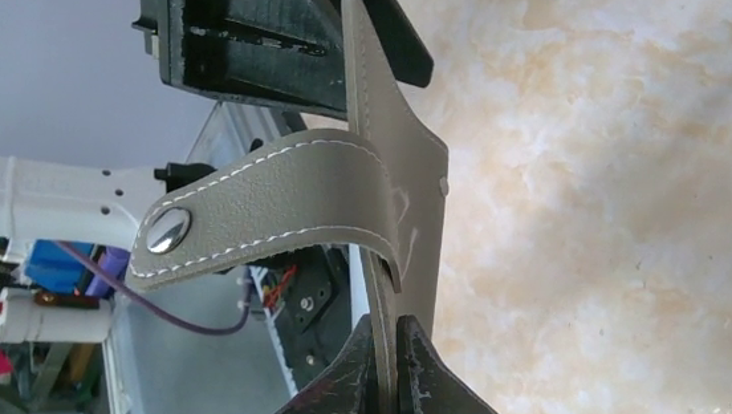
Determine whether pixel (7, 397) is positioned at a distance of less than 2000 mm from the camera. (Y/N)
N
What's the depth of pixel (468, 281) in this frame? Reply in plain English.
Somewhere near 426 mm.
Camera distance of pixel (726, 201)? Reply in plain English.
It's roughly 297 mm from the lens.
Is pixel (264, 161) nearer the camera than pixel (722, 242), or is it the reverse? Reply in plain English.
Pixel (264, 161) is nearer.
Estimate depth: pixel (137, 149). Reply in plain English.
About 839 mm.
